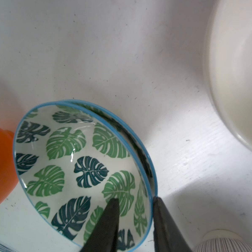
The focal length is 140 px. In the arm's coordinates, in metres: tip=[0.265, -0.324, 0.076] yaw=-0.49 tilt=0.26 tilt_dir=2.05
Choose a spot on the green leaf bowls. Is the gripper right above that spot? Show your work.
Green leaf bowls: at (76, 166)
Spot straight below the gripper: (149, 153)
Error right in the picture ≈ -0.076 m
Error up in the picture ≈ -0.010 m
Picture right, in the arm's axes = (cos(yaw), sin(yaw)) = (cos(-0.49), sin(-0.49)) = (0.882, -0.471)
Picture up, in the arm's axes = (-sin(yaw), cos(yaw)) = (0.471, 0.882)
Move = error right · picture right + error up · picture up = -0.076 · (0.882, -0.471) + (-0.010) · (0.471, 0.882) = (-0.072, 0.027) m
Goal = tip + move = (0.265, -0.324) + (-0.072, 0.027) = (0.193, -0.297) m
Distance to move = √((-0.072)² + 0.027²) = 0.077 m
Lined up (within 0.02 m)? 0.077 ≥ 0.02, so no
